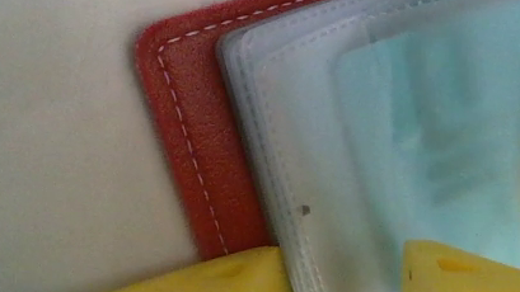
The gripper-frame move from the fingertips to the red wallet is 2.4 cm to the left, 4.3 cm up and 0.0 cm forward.
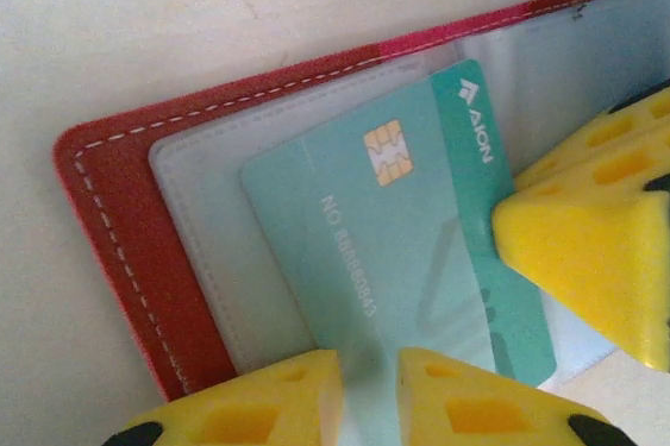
The gripper-frame move from the fingertips to the red card holder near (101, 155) is 4.2 cm to the left, 4.6 cm up and 0.1 cm back.
